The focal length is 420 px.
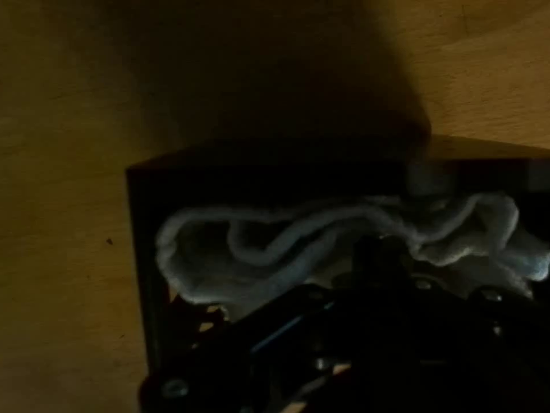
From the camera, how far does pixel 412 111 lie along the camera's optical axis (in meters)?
0.243

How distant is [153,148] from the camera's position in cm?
25.6

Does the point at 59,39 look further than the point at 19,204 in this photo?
No

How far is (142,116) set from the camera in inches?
9.91

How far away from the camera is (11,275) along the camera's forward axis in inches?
11.01

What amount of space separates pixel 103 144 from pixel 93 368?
15.4cm

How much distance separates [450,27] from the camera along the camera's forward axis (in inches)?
9.09

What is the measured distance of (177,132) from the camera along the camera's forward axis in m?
0.253

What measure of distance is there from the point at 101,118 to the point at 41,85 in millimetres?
37

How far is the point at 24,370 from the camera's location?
0.972ft

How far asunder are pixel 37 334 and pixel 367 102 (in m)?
0.262

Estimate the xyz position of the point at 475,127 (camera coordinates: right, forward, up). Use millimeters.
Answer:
(119, 243, 47)

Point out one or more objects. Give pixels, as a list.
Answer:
- white towel (273, 280)

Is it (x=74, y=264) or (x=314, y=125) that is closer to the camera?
(x=314, y=125)

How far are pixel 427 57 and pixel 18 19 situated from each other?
0.229m

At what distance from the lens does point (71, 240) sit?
27.2cm

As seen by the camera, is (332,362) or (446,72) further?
(446,72)

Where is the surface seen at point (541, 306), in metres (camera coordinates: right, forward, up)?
(0.073, 0.111, -0.027)
